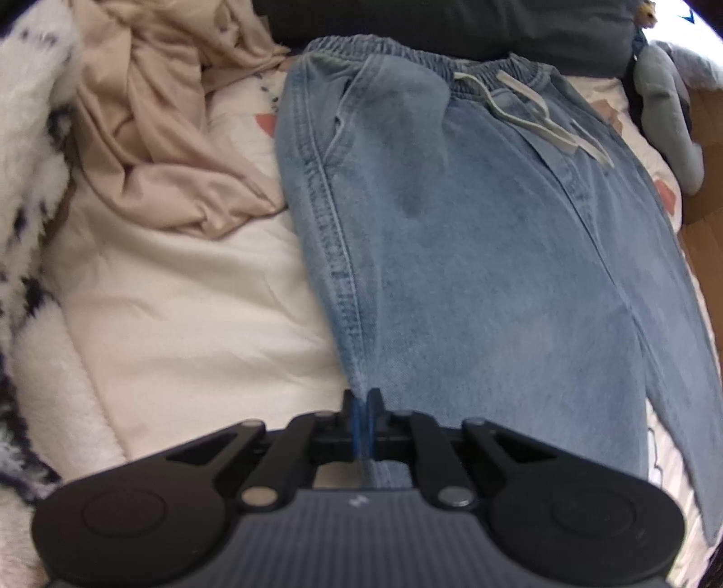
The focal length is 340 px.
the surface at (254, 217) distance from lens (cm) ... 18.1
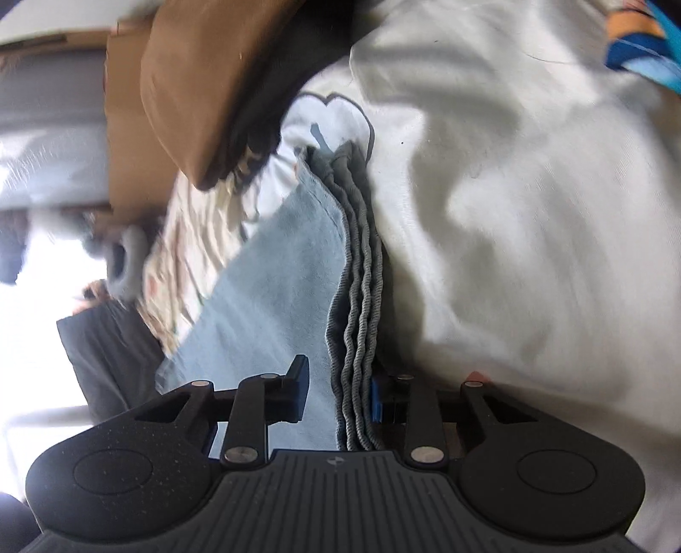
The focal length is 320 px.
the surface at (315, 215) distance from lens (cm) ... 19.6
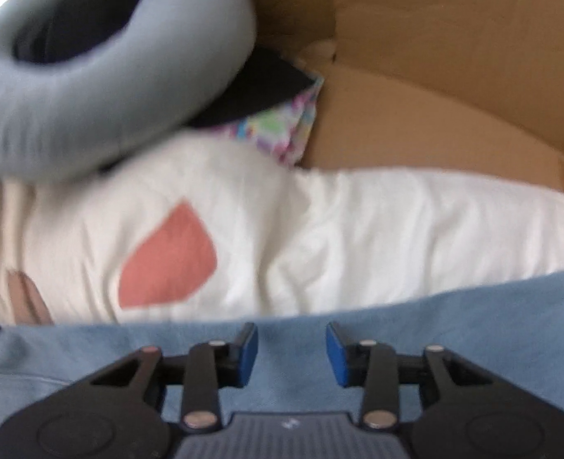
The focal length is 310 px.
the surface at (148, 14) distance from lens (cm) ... 17.0
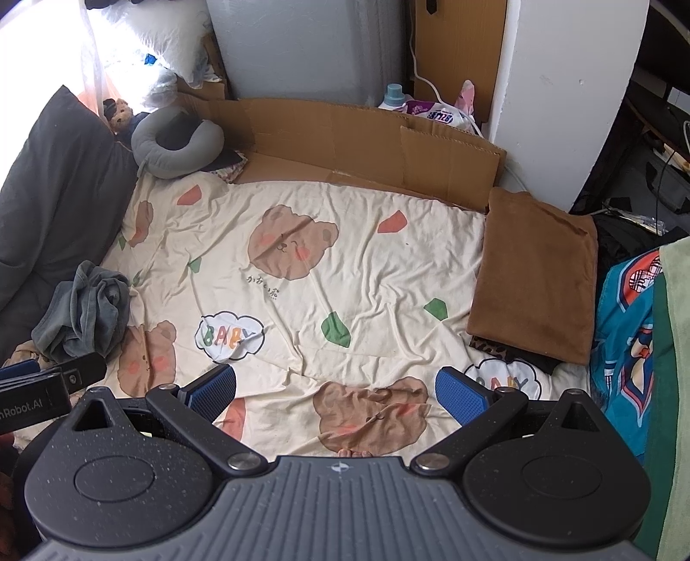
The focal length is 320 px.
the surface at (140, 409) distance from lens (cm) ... 8.0
